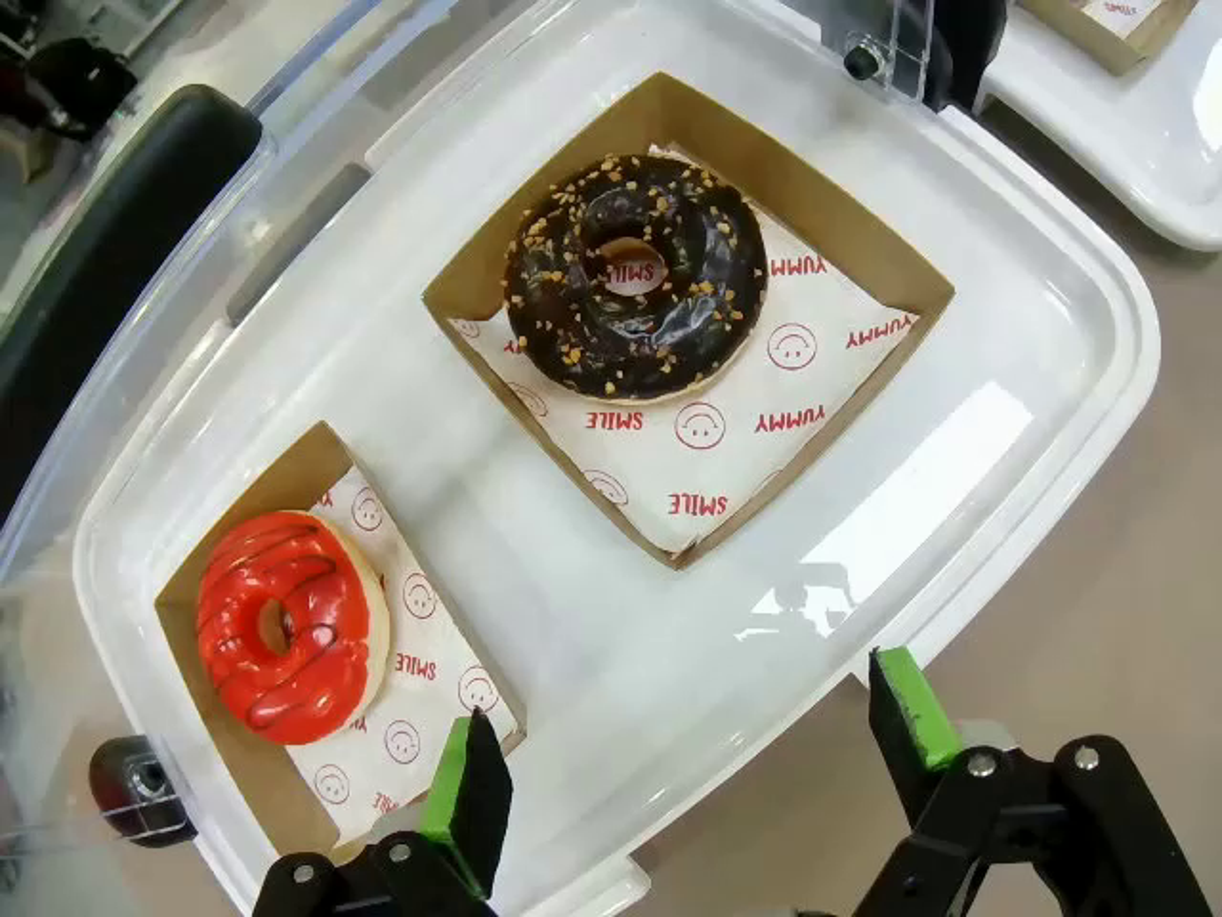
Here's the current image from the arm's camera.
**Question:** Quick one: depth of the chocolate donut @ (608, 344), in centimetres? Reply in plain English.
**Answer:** The distance between the lens and the chocolate donut @ (608, 344) is 22.5 centimetres.

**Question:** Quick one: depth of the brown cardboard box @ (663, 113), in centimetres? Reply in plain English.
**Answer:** The distance between the lens and the brown cardboard box @ (663, 113) is 24.1 centimetres.

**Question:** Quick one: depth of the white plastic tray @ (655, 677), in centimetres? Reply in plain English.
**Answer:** The distance between the lens and the white plastic tray @ (655, 677) is 23.5 centimetres.

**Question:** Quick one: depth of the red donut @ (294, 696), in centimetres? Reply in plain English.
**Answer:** The distance between the lens and the red donut @ (294, 696) is 23.6 centimetres.

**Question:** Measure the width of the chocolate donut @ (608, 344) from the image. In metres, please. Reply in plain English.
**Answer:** For the chocolate donut @ (608, 344), the width is 0.090 metres.

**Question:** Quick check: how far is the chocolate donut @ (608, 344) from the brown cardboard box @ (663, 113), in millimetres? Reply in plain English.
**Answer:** The real-world distance between the chocolate donut @ (608, 344) and the brown cardboard box @ (663, 113) is approximately 99 millimetres.

